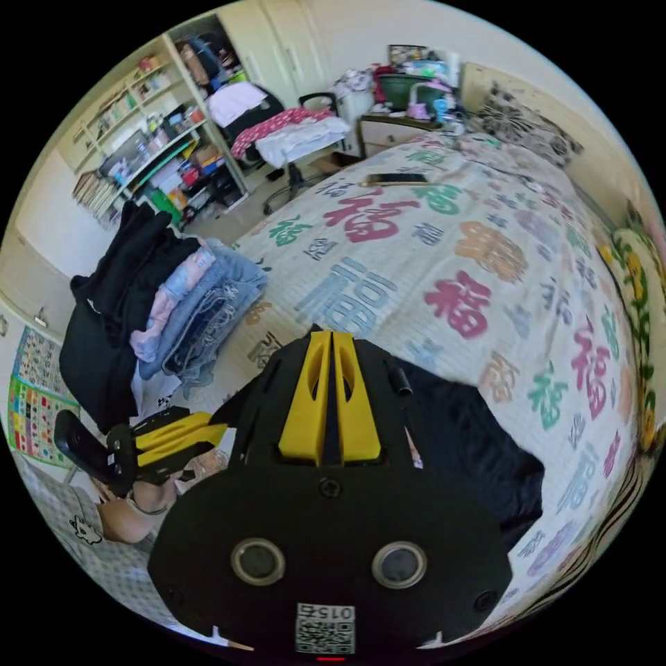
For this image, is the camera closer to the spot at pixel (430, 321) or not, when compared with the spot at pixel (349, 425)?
nope
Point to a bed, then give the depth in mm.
(485, 277), 293 mm
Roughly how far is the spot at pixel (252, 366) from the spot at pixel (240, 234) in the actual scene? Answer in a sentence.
Taking depth into account, the spot at pixel (252, 366) and the spot at pixel (240, 234) are 1321 mm apart.
